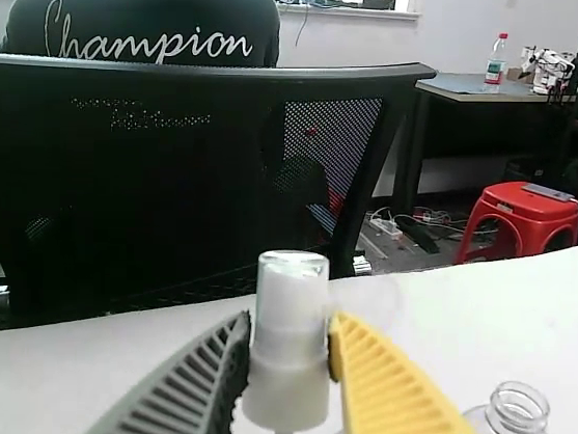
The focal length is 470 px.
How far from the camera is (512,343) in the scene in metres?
0.44

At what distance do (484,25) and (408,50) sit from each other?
0.40 m

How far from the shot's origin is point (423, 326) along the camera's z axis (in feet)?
1.51

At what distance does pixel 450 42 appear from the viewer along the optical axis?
2326mm

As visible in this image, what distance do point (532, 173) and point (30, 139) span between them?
6.444 feet

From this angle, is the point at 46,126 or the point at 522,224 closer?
the point at 46,126

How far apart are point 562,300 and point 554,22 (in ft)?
7.95

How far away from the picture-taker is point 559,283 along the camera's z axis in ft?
1.75

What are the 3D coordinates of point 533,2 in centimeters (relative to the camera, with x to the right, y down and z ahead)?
(121.5, -106.2, 234.0)

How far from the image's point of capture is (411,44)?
2291mm

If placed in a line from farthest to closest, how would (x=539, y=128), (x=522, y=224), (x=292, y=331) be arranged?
1. (x=539, y=128)
2. (x=522, y=224)
3. (x=292, y=331)

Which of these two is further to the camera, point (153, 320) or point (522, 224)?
point (522, 224)

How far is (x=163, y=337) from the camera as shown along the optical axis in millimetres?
454

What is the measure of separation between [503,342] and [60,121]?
1.577ft

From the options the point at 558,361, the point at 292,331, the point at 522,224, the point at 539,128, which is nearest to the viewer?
the point at 292,331

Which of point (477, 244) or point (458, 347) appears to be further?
point (477, 244)

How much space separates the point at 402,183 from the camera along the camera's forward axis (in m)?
2.26

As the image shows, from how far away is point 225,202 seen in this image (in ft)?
1.99

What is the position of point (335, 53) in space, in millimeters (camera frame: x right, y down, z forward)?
(222, -776, 2250)

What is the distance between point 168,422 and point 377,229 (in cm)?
209.4

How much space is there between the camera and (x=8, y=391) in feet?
1.27

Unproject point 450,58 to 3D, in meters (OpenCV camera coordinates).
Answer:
(0.807, -0.788, 2.357)

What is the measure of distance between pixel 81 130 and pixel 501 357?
0.46 metres
